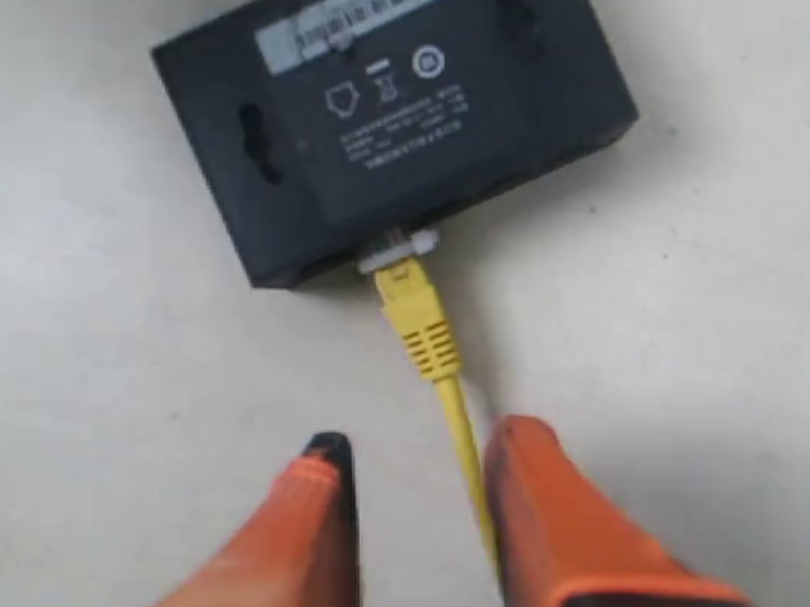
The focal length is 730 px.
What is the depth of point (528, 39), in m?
0.141
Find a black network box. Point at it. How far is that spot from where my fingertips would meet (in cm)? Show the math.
Where the fingertips would meet: at (428, 493), depth ≈ 12.0 cm
Black network box: at (393, 109), depth ≈ 14.4 cm
Ahead = object depth − fingertip depth = 14.4 − 12.0 = 2.4 cm
Right of the fingertips ≈ -0.7 cm
Down from the fingertips ≈ -6.9 cm
Straight-line distance = √(ahead² + right² + down²) = √(2.4² + (-0.7)² + (-6.9)²) = 7.3 cm
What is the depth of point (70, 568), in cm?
17.7
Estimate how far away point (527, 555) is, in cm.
9.1
